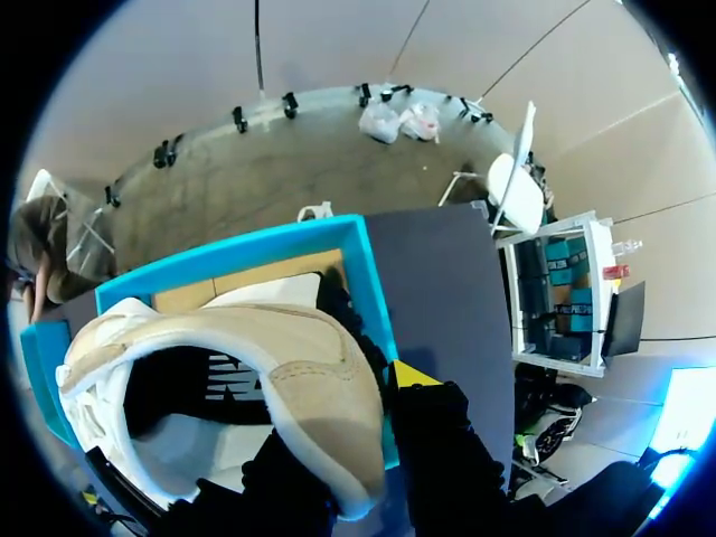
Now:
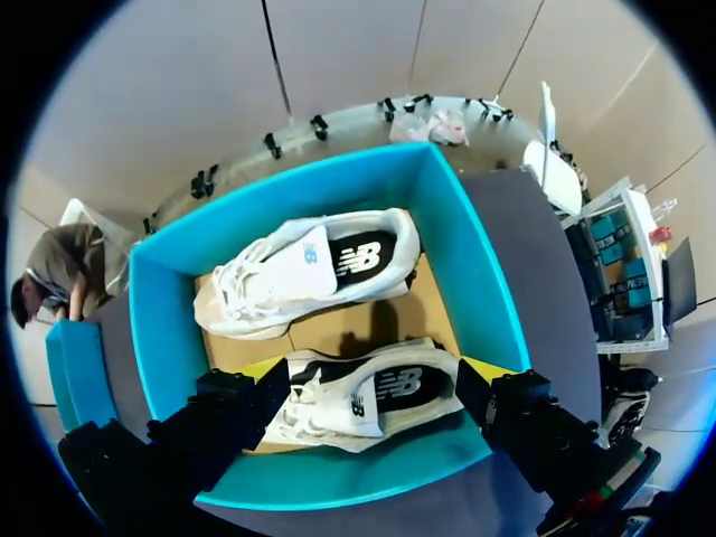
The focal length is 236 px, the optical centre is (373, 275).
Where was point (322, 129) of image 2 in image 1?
[292, 108]
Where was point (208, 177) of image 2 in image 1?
[172, 147]
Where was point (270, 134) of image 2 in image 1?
[238, 108]
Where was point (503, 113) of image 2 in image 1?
[483, 116]
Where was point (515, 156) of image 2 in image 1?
[484, 159]
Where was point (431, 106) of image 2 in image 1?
[409, 97]
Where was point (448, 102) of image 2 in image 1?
[428, 95]
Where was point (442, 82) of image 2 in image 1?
[425, 76]
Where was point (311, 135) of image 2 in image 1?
[280, 112]
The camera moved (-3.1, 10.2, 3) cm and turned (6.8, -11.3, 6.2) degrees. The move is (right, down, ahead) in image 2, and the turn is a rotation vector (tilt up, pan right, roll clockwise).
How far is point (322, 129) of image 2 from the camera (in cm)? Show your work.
In image 1: (292, 108)
Lens distortion: too large to triangulate
Estimated depth: about 122.8 cm
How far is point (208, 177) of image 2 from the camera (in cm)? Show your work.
In image 1: (172, 147)
Lens distortion: too large to triangulate
Estimated depth: about 117.6 cm
